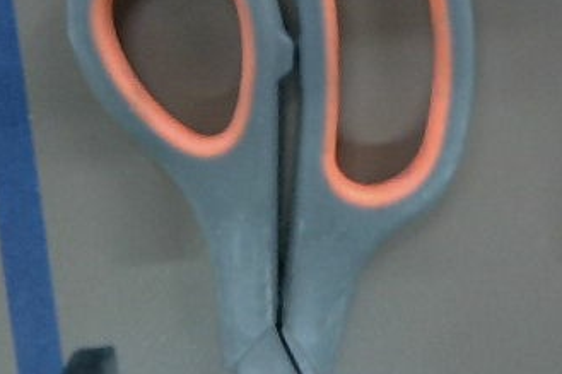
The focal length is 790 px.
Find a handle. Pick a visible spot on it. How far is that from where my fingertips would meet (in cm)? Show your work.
Where the fingertips would meet: pixel (354, 363), depth ≈ 16.0 cm
Handle: pixel (347, 216), depth ≈ 15.8 cm
Ahead = object depth - fingertip depth = 15.8 - 16.0 = -0.2 cm
Right of the fingertips ≈ -0.2 cm
Down from the fingertips ≈ -3.0 cm
Total distance = √(ahead² + right² + down²) = √((-0.2)² + (-0.2)² + (-3.0)²) = 3.0 cm
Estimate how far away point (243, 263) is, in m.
0.16
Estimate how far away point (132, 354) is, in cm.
17.2
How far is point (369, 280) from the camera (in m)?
0.17
